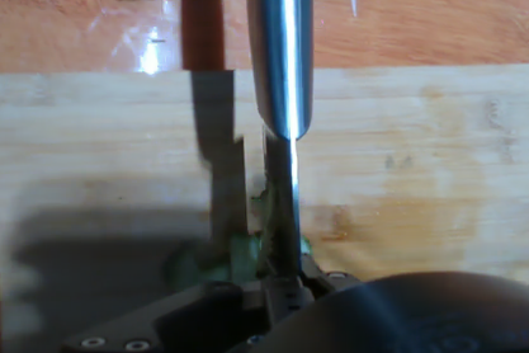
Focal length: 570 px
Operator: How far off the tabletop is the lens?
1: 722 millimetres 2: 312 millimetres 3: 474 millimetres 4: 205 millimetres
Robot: 2
